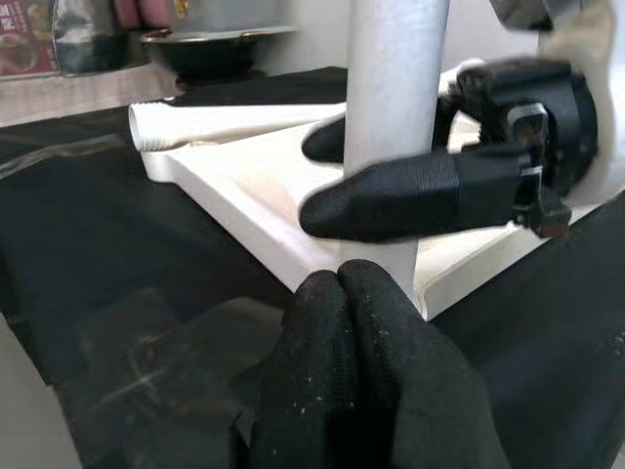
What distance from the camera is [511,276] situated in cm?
26.5

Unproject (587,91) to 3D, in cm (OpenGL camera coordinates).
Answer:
(8.4, 4.7, -12.5)

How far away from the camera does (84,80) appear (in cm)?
92.9

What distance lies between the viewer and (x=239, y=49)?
2.924 ft

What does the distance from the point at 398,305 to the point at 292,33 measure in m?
1.017

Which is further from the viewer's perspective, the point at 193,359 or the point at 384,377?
the point at 193,359

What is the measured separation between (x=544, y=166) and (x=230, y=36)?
83.6cm

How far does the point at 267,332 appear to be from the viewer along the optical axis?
0.220 metres

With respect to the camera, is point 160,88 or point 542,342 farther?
point 160,88

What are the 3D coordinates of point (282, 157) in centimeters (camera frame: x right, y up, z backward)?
(-3.7, 7.9, -38.0)

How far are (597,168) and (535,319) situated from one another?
0.127 meters

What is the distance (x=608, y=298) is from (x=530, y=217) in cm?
17.6

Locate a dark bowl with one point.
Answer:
[210, 45]

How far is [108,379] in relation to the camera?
193 millimetres

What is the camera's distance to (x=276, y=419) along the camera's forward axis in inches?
2.29

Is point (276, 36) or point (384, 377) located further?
point (276, 36)

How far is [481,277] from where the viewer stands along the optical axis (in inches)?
9.87

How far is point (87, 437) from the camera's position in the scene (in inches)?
6.62
